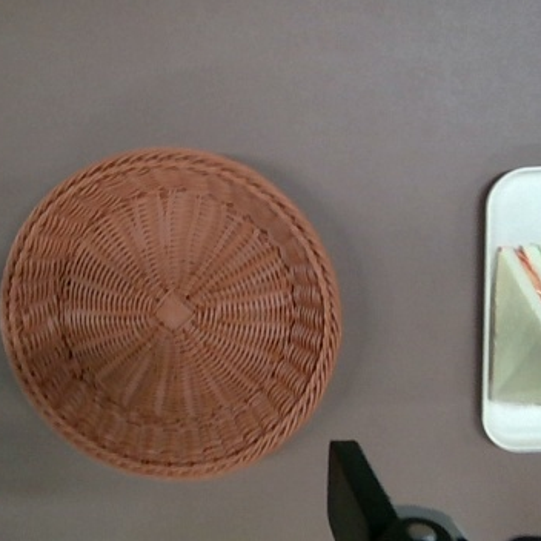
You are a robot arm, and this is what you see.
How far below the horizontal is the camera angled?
Roughly 78°

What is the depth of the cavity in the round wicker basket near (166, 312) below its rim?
Roughly 4.3cm

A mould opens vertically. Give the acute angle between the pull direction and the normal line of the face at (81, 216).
Roughly 51°

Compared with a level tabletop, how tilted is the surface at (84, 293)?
Roughly 2°

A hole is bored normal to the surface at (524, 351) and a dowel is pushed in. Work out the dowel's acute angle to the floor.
Roughly 11°

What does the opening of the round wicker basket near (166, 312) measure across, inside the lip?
Roughly 27.3cm

